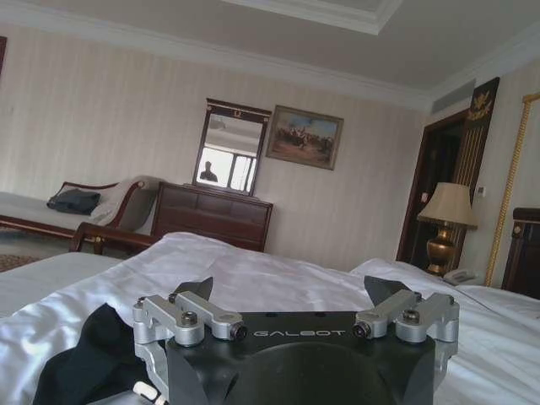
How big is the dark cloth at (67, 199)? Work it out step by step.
Physical span ≈ 41.1 cm
Edges: (52, 197), (96, 205)
Span in the image = √((96 − 52)² + (205 − 197)²) = 45 px
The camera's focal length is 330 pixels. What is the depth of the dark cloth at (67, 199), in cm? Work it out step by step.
Depth = focal length × physical span / span in the image = 330 × 41.1 / 45 = 301.4 cm
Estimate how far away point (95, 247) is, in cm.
295.7
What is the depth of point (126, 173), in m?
3.748
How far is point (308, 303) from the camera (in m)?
1.076
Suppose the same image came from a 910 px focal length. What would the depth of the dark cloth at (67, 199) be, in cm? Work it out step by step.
Depth = focal length × physical span / span in the image = 910 × 41.1 / 45 = 831.1 cm
